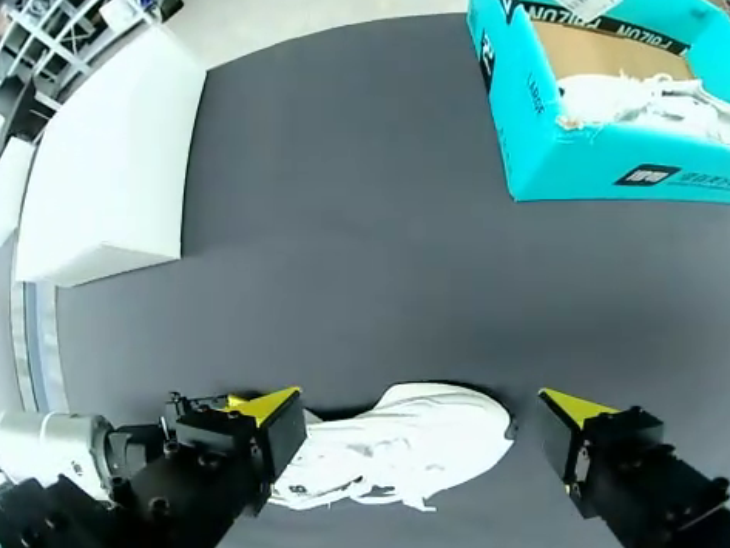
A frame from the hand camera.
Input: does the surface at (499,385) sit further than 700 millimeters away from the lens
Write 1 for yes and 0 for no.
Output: 0
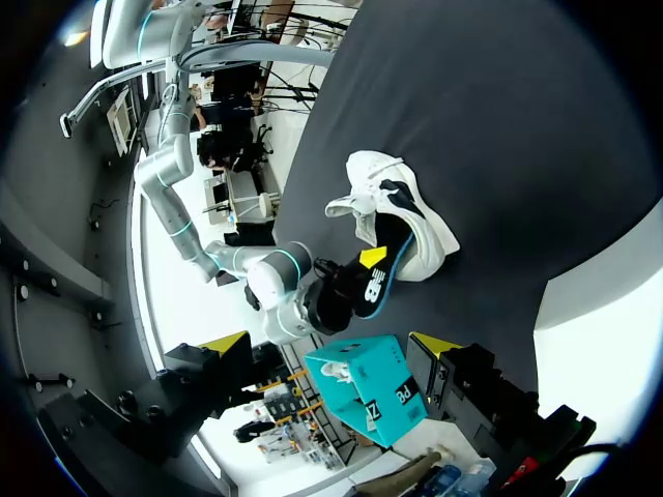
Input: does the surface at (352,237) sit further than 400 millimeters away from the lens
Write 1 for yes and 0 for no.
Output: 1
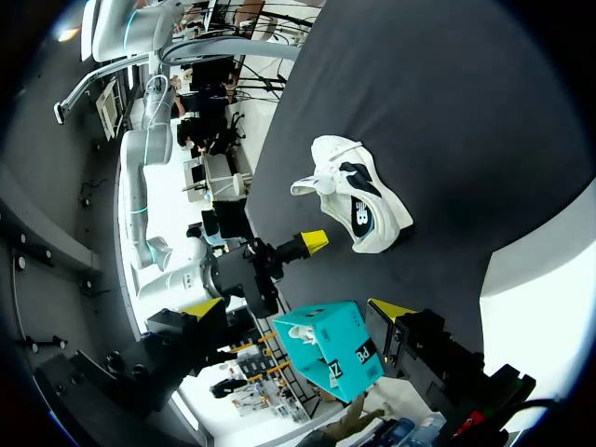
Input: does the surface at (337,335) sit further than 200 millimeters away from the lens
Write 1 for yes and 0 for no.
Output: 1
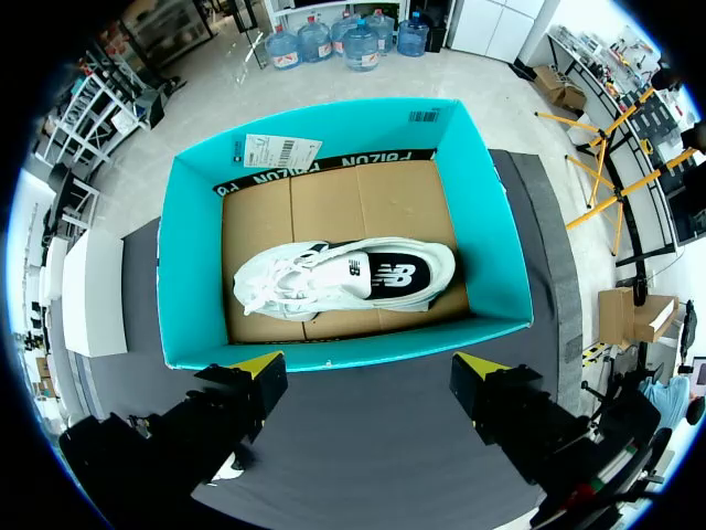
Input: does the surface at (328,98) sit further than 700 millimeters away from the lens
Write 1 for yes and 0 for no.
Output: 1
